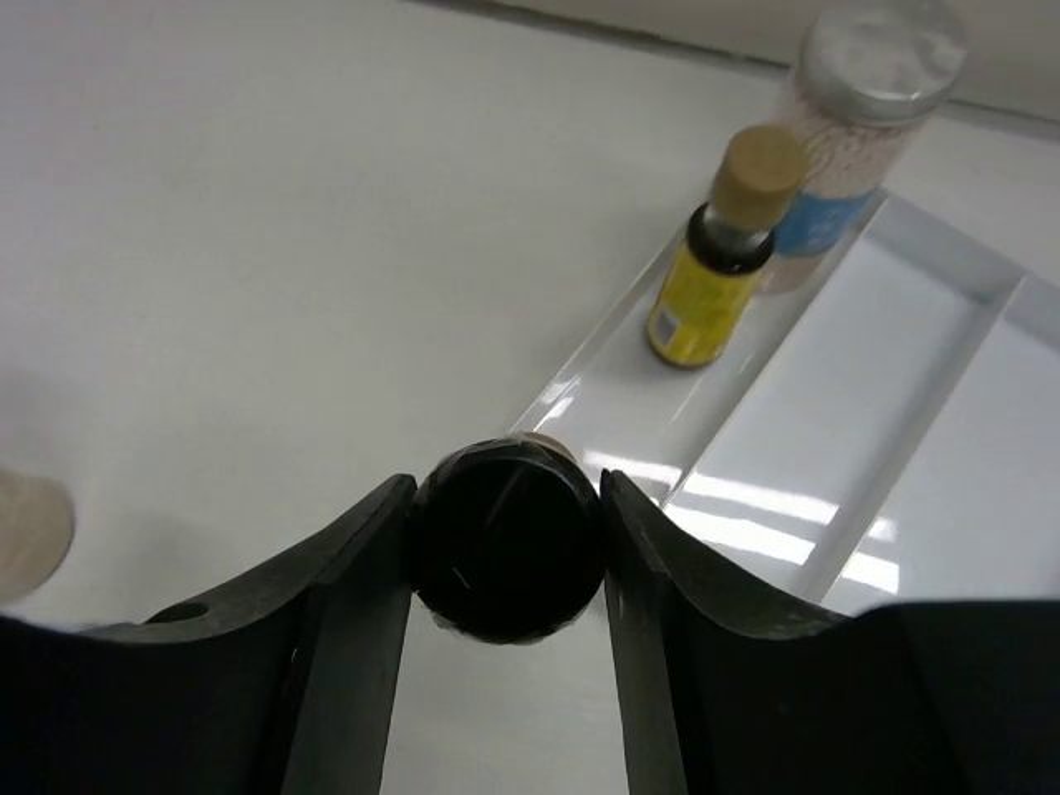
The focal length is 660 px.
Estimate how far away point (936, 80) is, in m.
0.236
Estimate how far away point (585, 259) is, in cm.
38.5
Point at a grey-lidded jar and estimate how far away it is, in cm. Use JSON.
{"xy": [881, 62], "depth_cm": 23.9}
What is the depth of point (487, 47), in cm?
43.8
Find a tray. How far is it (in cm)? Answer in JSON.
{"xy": [863, 451], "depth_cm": 34.2}
